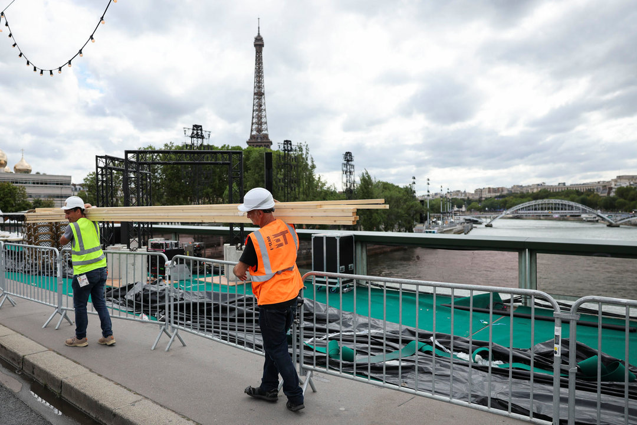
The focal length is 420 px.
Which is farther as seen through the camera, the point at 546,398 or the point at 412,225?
the point at 412,225

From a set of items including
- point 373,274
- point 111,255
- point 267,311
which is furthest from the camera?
point 373,274

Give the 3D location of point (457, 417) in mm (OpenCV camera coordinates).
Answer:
(1137, 1670, 3404)

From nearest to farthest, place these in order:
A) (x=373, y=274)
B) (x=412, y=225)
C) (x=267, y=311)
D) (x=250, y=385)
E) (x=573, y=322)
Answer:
(x=573, y=322)
(x=267, y=311)
(x=250, y=385)
(x=373, y=274)
(x=412, y=225)

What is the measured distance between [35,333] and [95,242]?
6.44ft

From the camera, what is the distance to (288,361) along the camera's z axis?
3502 millimetres

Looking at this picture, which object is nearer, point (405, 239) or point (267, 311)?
point (267, 311)

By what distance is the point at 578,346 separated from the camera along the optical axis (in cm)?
567

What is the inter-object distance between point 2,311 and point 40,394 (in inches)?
166

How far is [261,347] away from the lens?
5.34 meters

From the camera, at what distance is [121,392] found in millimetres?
4016

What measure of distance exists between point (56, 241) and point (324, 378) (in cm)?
1419

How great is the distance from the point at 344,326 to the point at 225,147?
172ft

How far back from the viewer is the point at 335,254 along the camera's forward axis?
1147 cm

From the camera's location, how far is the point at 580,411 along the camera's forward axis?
11.7ft

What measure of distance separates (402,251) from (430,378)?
852cm

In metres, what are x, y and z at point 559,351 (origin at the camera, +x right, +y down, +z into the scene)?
(1.69, 0.97, 2.93)

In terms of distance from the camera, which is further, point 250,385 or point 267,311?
point 250,385

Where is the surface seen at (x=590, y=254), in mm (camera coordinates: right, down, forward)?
(5840, 894, 8984)

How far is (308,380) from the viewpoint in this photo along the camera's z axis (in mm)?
3943

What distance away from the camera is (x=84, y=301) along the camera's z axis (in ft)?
17.8

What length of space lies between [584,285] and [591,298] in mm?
8831

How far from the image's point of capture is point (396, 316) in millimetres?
8305
